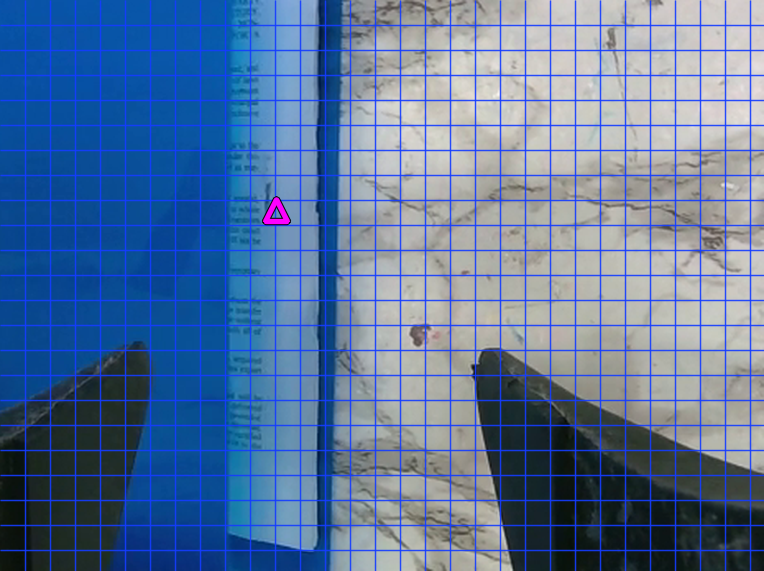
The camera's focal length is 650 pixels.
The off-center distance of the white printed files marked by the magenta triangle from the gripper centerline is 0.7 inches left.
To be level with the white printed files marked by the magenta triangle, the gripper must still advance 4.3 inches.
